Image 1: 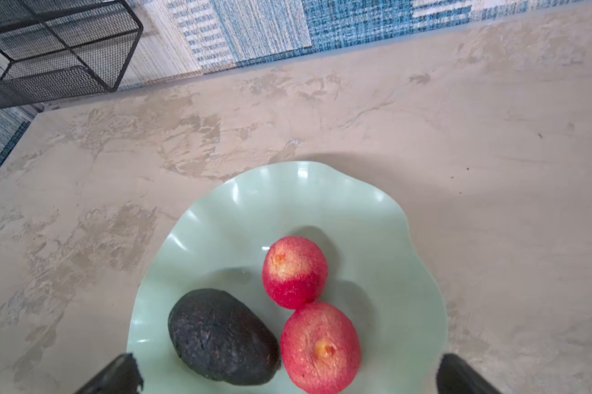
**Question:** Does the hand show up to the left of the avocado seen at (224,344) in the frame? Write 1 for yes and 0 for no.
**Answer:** 0

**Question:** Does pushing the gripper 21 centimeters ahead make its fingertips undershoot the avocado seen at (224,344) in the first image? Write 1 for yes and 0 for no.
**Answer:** 0

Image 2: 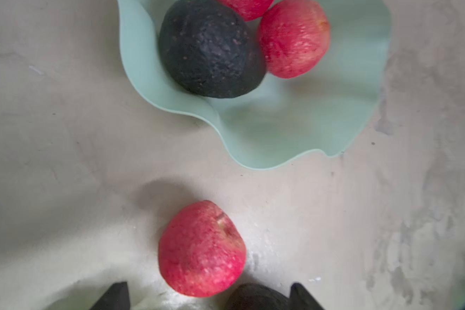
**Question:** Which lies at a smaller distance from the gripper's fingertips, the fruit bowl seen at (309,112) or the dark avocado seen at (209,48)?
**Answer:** the dark avocado

